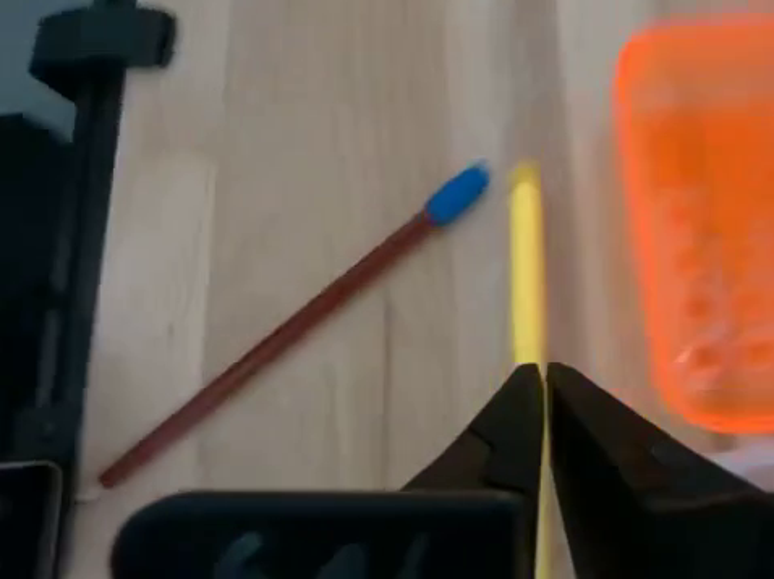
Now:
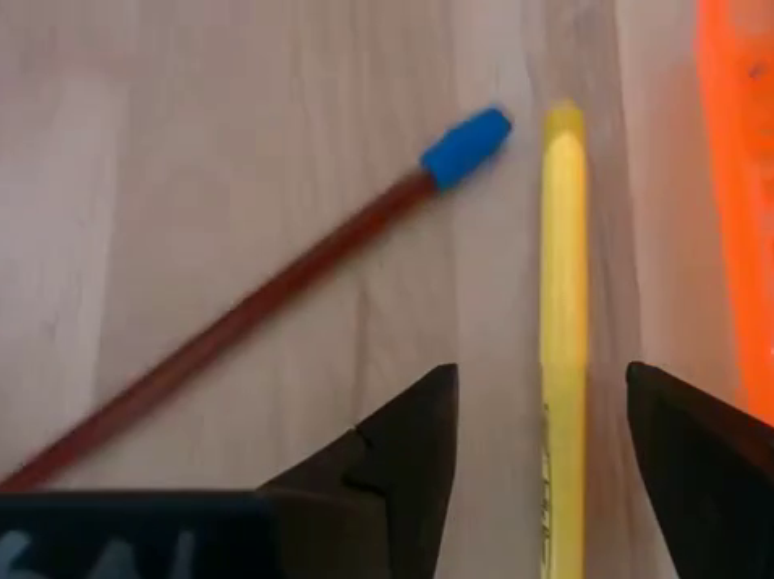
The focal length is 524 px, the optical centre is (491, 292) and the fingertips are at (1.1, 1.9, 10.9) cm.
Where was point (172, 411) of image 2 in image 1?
[253, 391]
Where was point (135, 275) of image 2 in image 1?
[229, 296]
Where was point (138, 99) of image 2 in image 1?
[229, 174]
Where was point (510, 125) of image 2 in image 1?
[487, 176]
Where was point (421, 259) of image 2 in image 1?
[429, 275]
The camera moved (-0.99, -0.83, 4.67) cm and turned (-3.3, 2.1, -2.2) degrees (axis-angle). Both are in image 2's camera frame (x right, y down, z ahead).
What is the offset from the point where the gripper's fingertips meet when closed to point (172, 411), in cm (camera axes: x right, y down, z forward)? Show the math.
In image 1: (253, 391)
Lens distortion: small
Without the rotation = (253, 391) rotated by (3.3, -2.1, 2.2) degrees = (229, 352)
Parallax in y = 352 - 411 = -59 px
Pixels from centre = 352 - 292 = 60 px
Depth = (focal length · move down - pixels from centre · move ahead) / parallax = (524 · (-0.83) - 60 · 4.67) / (-59) = (-434.92 - 280.2) / (-59) = -715.12 / (-59) = 12.1 cm
Right of the camera = (x - centre x) · depth / focal length = (172 - 491) · 12.1 / 524 = -7.4 cm
Down from the camera = (y - centre y) · depth / focal length = (411 - 292) · 12.1 / 524 = 2.7 cm
From the fingertips = (right, down, depth) - fingertips = (-7.4, 2.7, 12.1) - (1.1, 1.9, 10.9) = (-8.5, 0.8, 1.2) cm
Between the fingers? no
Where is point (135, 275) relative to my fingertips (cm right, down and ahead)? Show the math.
In image 1: (229, 296)
Lens distortion: small
Without the rotation = (229, 296) rotated by (3.3, -2.1, 2.2) degrees = (205, 255)
Parallax in x = 205 - 135 = 70 px
Pixels from centre = 205 - 491 = -286 px
Depth = (focal length · move right - pixels from centre · move ahead) / parallax = (524 · (-0.99) - (-286) · 4.67) / 70 = (-518.76 - (-1335.62)) / 70 = 816.86 / 70 = 11.7 cm
Right of the camera ≈ -8.1 cm
Down from the camera ≈ -0.4 cm
From the fingertips = (right, down, depth) - fingertips = (-8.1, -0.4, 11.7) - (1.1, 1.9, 10.9) = (-9.2, -2.3, 0.8) cm
Between the fingers? no
